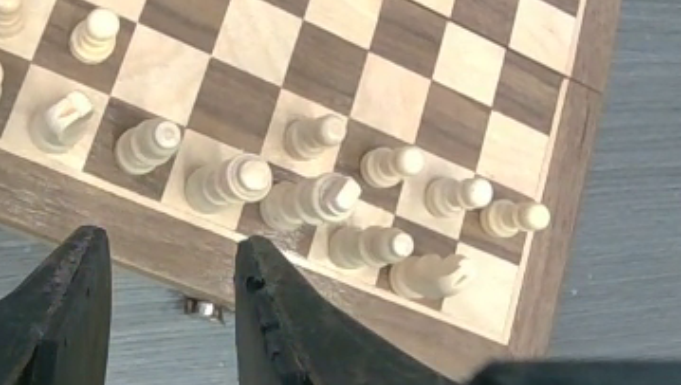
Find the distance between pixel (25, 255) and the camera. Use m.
Maybe 0.292 m.
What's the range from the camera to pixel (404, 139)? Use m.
Looks like 0.344 m.
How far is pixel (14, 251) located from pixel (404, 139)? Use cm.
approx 16.1 cm
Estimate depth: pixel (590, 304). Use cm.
Depth: 41.1 cm.
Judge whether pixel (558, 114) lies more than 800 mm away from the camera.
no
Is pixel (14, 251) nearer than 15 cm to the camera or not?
no
